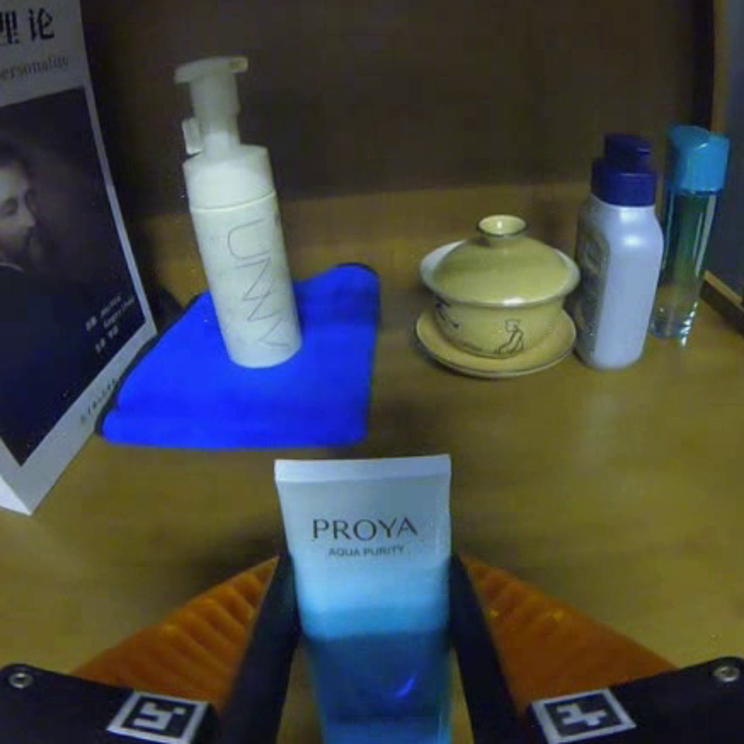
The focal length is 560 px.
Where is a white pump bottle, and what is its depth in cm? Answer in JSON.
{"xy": [228, 165], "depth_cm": 24.5}
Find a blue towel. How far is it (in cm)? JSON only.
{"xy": [198, 404], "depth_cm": 26.4}
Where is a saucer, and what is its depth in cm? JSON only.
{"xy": [554, 348], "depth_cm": 29.0}
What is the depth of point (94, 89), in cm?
30.1
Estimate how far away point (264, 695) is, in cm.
8.1
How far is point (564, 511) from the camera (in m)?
0.210
